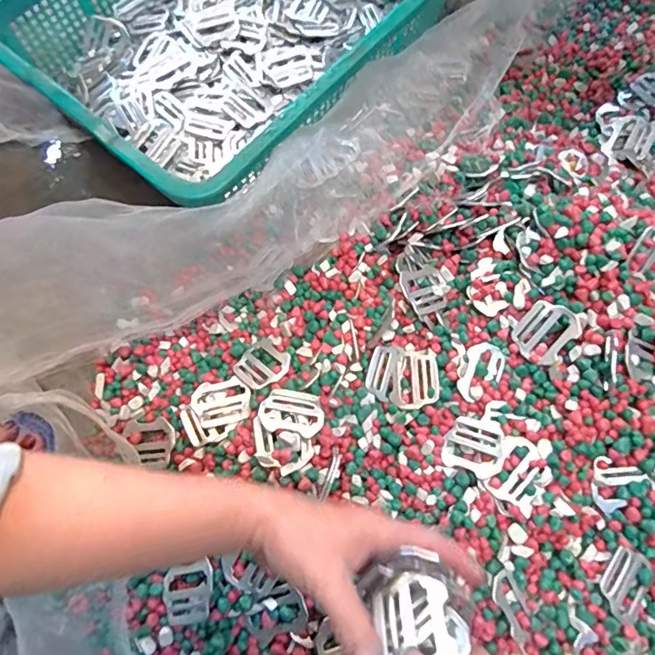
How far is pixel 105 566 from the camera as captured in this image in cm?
29.4

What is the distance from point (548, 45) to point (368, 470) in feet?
2.000

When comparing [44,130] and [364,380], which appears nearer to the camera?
[364,380]

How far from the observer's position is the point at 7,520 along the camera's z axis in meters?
0.261

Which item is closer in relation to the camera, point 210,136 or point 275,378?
point 275,378

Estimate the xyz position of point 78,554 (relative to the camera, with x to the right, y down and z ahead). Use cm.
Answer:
(-14.2, 12.9, 28.3)

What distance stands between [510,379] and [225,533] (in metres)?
0.303

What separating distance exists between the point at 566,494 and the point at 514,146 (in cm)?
38.3

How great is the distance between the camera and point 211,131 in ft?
1.834

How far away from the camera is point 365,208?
0.512 metres

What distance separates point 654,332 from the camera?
17.35 inches

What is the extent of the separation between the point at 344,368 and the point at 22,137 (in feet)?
1.653

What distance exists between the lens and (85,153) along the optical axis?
0.632 metres

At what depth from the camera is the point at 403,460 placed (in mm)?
460

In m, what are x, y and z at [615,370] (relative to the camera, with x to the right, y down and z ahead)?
(0.247, 0.037, 0.425)

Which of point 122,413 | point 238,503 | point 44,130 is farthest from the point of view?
point 44,130

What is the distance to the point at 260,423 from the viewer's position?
0.441m

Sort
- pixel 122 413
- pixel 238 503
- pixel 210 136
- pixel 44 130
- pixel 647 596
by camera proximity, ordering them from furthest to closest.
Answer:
1. pixel 44 130
2. pixel 210 136
3. pixel 122 413
4. pixel 647 596
5. pixel 238 503

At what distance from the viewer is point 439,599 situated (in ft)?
1.031

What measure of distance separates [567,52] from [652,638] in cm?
67.2

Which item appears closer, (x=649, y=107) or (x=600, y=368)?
(x=600, y=368)

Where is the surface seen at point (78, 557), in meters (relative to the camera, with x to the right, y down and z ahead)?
(-0.143, 0.132, 0.284)

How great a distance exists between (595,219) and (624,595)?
13.16 inches
